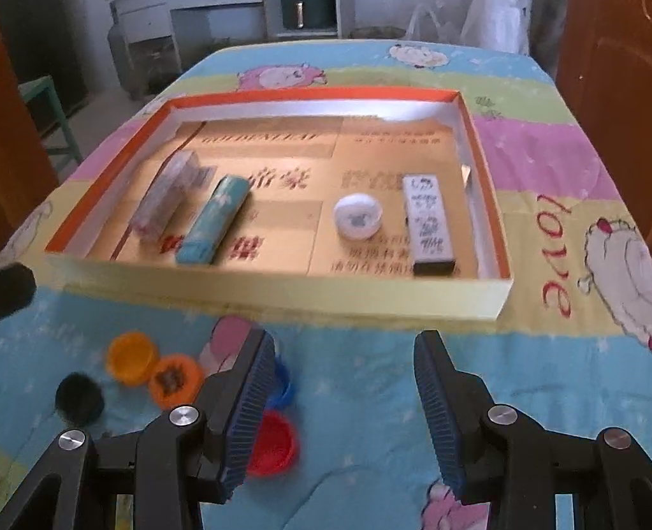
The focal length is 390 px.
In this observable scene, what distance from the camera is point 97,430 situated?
0.577ft

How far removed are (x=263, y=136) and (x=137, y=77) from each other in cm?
200.6

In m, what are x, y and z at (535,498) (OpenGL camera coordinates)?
(0.035, -0.041, -0.053)

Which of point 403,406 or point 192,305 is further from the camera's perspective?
point 192,305

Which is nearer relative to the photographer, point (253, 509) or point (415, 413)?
point (253, 509)

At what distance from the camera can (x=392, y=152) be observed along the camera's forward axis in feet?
1.001

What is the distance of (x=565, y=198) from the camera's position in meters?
0.267

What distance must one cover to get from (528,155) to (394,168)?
131 millimetres

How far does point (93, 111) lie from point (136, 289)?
262.2cm

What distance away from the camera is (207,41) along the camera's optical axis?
179.8 cm

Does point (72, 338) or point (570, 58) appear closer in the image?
point (72, 338)

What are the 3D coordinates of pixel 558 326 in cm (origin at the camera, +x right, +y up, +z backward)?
(13.1, -3.7, -19.4)

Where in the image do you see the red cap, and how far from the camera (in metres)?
[273, 446], 0.165 metres

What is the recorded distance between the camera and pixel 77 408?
175 mm

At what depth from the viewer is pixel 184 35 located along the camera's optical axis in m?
1.646

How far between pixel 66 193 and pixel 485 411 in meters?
0.394

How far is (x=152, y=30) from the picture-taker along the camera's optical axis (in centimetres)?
157.3

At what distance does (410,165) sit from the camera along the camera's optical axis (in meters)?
0.290
